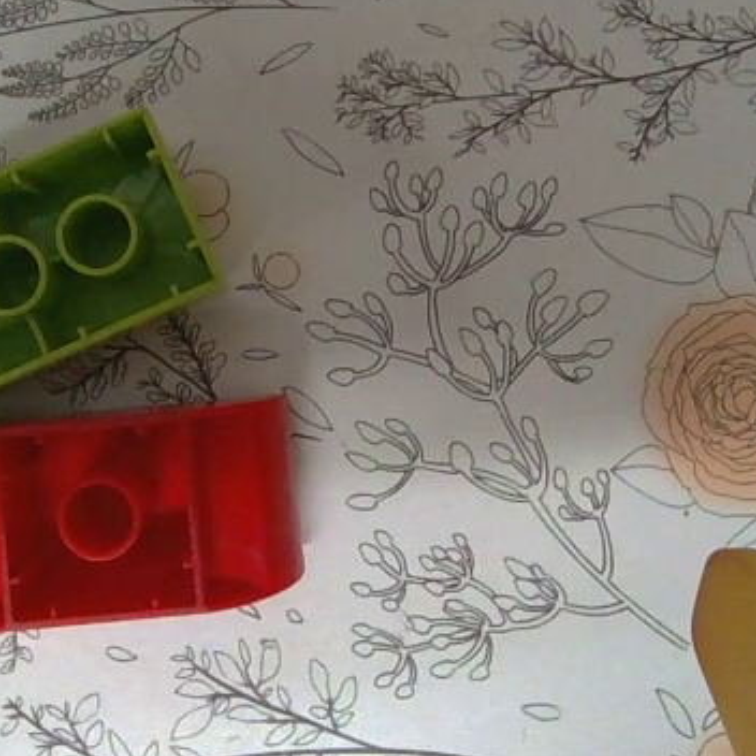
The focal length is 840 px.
Is the lime green lego at (78, 243) close enough for the gripper's fingertips, given they can travel 10 centimetres at most? (yes/no)
Answer: yes
which way must the red lego at (140, 512) travel sideways to end up centred in the photo?
Answer: right
In the image, should the lime green lego at (78, 243) move up or down to reach the red lego at (140, 512)?
Answer: down
would the gripper's fingertips end up short of the red lego at (140, 512) after going 2 centimetres forward? (yes/no)
Answer: yes
